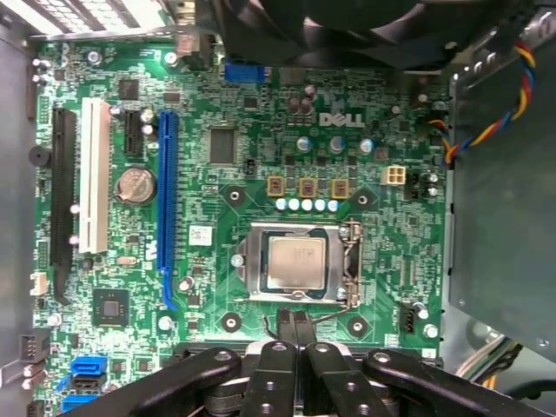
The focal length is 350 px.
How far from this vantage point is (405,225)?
0.670 ft

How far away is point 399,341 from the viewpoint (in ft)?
0.674

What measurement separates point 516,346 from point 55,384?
0.269m

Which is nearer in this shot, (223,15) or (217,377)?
(217,377)

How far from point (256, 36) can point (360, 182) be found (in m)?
0.103

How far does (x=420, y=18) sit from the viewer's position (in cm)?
13.6

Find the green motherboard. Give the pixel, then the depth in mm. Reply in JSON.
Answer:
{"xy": [261, 155], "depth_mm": 204}

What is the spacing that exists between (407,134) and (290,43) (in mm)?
96

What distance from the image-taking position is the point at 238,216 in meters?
0.205

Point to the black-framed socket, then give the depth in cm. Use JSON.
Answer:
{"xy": [248, 269], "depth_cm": 20.3}

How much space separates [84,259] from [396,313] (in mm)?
188

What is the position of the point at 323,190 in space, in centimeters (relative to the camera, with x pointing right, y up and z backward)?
(2.8, 1.4, -20.4)

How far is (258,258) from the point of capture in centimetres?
20.2

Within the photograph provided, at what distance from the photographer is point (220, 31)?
0.126 metres

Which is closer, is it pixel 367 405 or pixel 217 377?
pixel 367 405

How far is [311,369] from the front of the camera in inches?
4.18

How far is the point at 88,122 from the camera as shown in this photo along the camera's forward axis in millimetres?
189

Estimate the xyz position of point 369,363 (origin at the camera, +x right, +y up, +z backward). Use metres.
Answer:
(0.029, -0.045, -0.105)

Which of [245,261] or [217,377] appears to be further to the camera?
[245,261]

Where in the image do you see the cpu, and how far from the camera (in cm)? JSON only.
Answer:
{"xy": [294, 264], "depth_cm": 19.9}

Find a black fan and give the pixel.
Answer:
[330,30]
